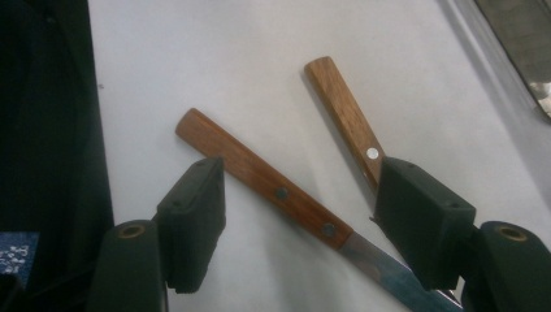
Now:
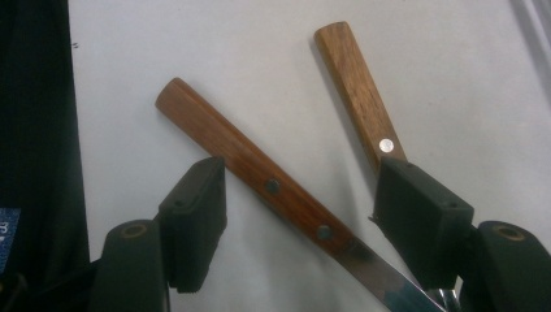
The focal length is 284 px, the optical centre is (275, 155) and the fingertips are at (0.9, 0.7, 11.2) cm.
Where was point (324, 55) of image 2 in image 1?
[314, 84]
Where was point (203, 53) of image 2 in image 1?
[213, 87]
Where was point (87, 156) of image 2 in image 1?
[114, 180]
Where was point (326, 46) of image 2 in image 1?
[315, 76]
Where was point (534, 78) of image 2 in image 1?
[483, 93]
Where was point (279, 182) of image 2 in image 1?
[286, 189]
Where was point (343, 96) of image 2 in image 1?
[333, 116]
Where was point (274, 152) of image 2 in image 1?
[279, 166]
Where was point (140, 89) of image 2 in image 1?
[161, 119]
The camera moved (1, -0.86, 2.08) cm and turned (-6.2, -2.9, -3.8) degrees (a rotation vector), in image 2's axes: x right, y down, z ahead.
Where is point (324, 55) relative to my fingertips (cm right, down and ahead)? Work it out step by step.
Same point in image 1: (314, 84)
Lens distortion: small
Corrected for the turn = (314, 84) rotated by (6.2, 2.9, 3.8) degrees = (336, 53)
Shift in x = 336 − 324 = 12 px
Pixels from centre = 336 − 275 = 61 px
Depth = (focal length × move right − pixels from centre × move ahead) ÷ shift = (284 × 1 − 61 × 2.08) ÷ 12 = (284 − 126.88) ÷ 12 = 157.12 ÷ 12 = 13.1 cm
Right of the camera = (x − centre x) × depth ÷ focal length = (324 − 275) × 13.1 ÷ 284 = 2.3 cm
Down from the camera = (y − centre y) × depth ÷ focal length = (55 − 155) × 13.1 ÷ 284 = -4.6 cm
Offset = (right, down, depth) − fingertips = (2.3, -4.6, 13.1) − (0.9, 0.7, 11.2) = (1.4, -5.3, 1.9) cm
Between the fingers? no
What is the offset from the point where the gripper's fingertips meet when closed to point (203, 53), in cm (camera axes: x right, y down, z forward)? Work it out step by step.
Same point in image 1: (213, 87)
Lens distortion: small
Corrected for the turn = (213, 87) rotated by (6.2, 2.9, 3.8) degrees = (232, 51)
Shift in x = 232 − 203 = 29 px
Pixels from centre = 232 − 275 = -43 px
Depth = (focal length × move right − pixels from centre × move ahead) ÷ shift = (284 × 1 − (-43) × 2.08) ÷ 29 = (284 − (-89.44)) ÷ 29 = 373.44 ÷ 29 = 12.9 cm
Right of the camera = (x − centre x) × depth ÷ focal length = (203 − 275) × 12.9 ÷ 284 = -3.3 cm
Down from the camera = (y − centre y) × depth ÷ focal length = (53 − 155) × 12.9 ÷ 284 = -4.6 cm
Offset = (right, down, depth) − fingertips = (-3.3, -4.6, 12.9) − (0.9, 0.7, 11.2) = (-4.2, -5.3, 1.7) cm
Between the fingers? no
